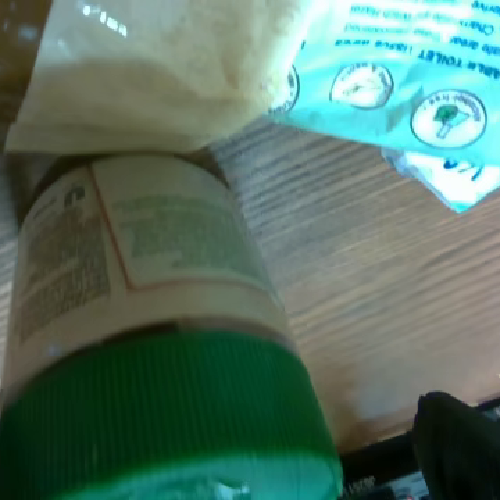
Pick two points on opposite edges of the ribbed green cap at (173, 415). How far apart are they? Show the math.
Actual size ~ 5.8 cm
Edge pixels: (3, 415), (321, 415)
Size in the image = 321 - 3 = 318 px
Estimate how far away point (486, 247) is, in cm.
19.3
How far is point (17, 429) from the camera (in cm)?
7.6
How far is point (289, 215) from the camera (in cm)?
15.4
